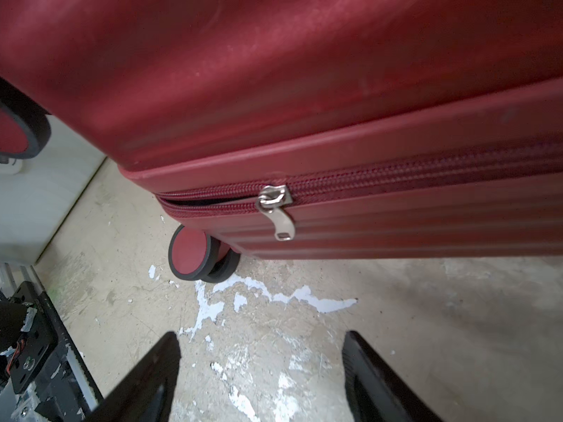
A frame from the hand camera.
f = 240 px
1. Estimate how far from the lens point (536, 257) is.
Approx. 16.6 centimetres
2. Estimate how far from the lens point (513, 174) is.
Approx. 8.1 centimetres
3. Estimate how far from the lens point (153, 26) is.
Approx. 5.9 centimetres
4. Estimate how far from the lens point (260, 145) is.
Approx. 8.8 centimetres
5. Estimate how far from the lens point (107, 64) is.
Approx. 6.7 centimetres
6. Estimate how far from the lens point (285, 364) is.
Approx. 19.1 centimetres
